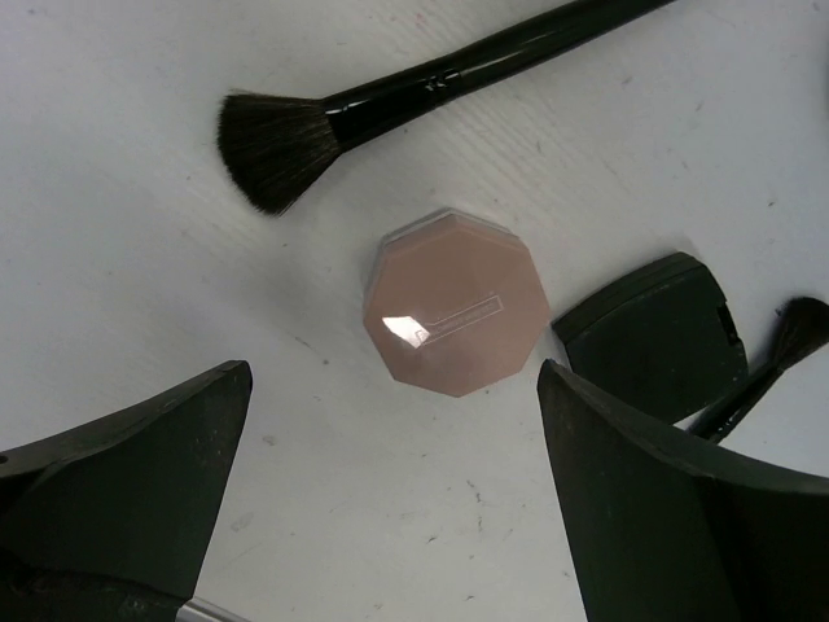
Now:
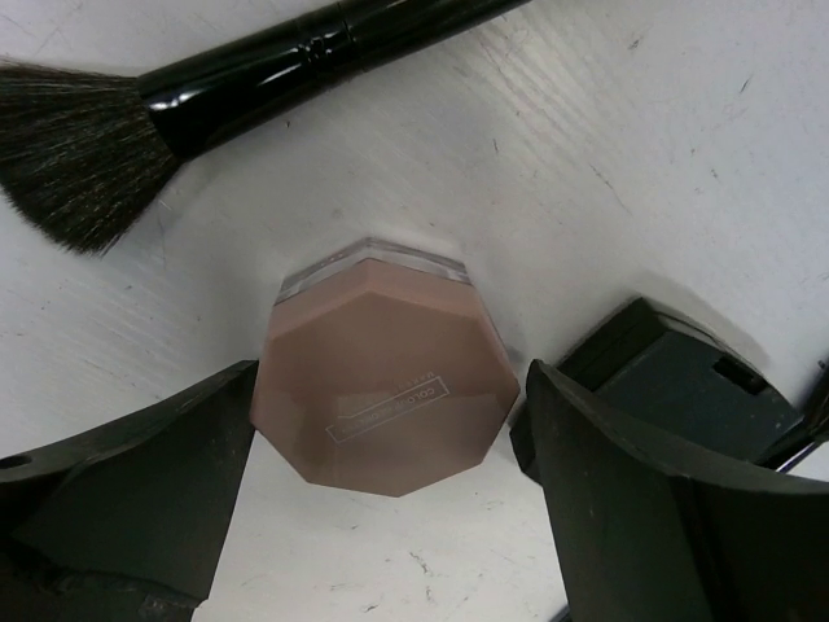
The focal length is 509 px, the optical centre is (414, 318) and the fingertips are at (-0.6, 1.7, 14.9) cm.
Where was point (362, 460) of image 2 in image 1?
[438, 362]
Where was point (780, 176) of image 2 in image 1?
[729, 168]
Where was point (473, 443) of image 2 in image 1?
[517, 352]
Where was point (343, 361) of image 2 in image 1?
[433, 281]
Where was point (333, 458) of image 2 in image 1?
[418, 358]
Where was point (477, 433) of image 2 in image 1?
[520, 343]
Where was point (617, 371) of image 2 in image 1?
[639, 294]
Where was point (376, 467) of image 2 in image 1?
[448, 368]
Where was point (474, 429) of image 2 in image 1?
[519, 340]
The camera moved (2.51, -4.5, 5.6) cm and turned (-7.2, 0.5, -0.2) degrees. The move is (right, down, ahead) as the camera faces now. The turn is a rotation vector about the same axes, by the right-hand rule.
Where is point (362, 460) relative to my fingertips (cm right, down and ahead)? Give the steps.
Match in image 1: (438, 362)
Lens distortion: small
Without the rotation = (438, 362) rotated by (7.2, -0.5, 0.2) degrees = (433, 298)
Parallax in y = 298 - 460 = -162 px
Pixels from centre = 298 - 318 = -20 px
Depth = (focal length * move down - pixels from centre * move ahead) / parallax = (509 * (-4.5) - (-20) * 5.6) / (-162) = (-2290.5 - (-112)) / (-162) = -2178.5 / (-162) = 13.4 cm
Right of the camera = (x - centre x) * depth / focal length = (362 - 414) * 13.4 / 509 = -1.4 cm
Down from the camera = (y - centre y) * depth / focal length = (460 - 318) * 13.4 / 509 = 3.7 cm
Offset = (right, down, depth) - fingertips = (-1.4, 3.7, 13.4) - (-0.6, 1.7, 14.9) = (-0.8, 2.0, -1.5) cm
Between the fingers? maybe
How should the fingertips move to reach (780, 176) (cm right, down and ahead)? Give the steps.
Match in image 1: (729, 168)
Lens distortion: small
Without the rotation = (729, 168) rotated by (7.2, -0.5, 0.2) degrees = (738, 98)
Parallax in y = 98 - 176 = -78 px
Pixels from centre = 98 - 318 = -220 px
Depth = (focal length * move down - pixels from centre * move ahead) / parallax = (509 * (-4.5) - (-220) * 5.6) / (-78) = (-2290.5 - (-1232)) / (-78) = -1058.5 / (-78) = 13.6 cm
Right of the camera = (x - centre x) * depth / focal length = (780 - 414) * 13.6 / 509 = 9.8 cm
Down from the camera = (y - centre y) * depth / focal length = (176 - 318) * 13.6 / 509 = -3.8 cm
Offset = (right, down, depth) - fingertips = (9.8, -3.8, 13.6) - (-0.6, 1.7, 14.9) = (10.4, -5.5, -1.3) cm
Between the fingers? no
